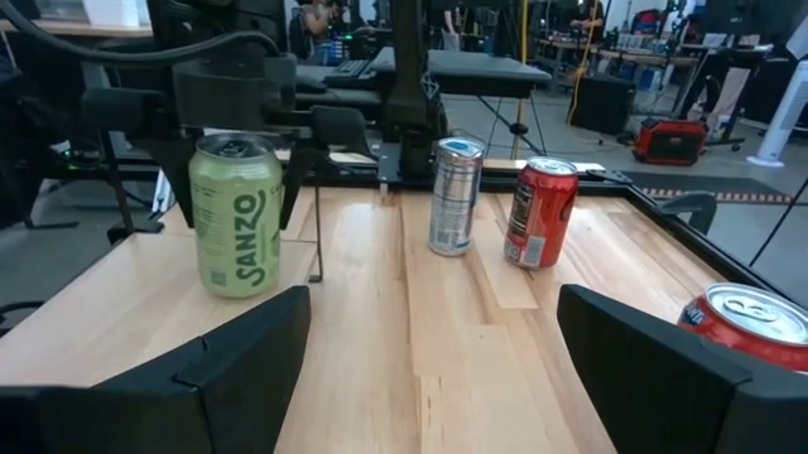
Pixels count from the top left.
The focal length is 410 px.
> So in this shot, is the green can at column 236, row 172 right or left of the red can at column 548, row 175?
left
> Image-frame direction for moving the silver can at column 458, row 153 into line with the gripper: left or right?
left
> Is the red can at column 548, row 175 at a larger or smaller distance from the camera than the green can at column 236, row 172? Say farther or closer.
farther
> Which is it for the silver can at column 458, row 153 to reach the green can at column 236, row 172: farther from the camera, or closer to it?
closer
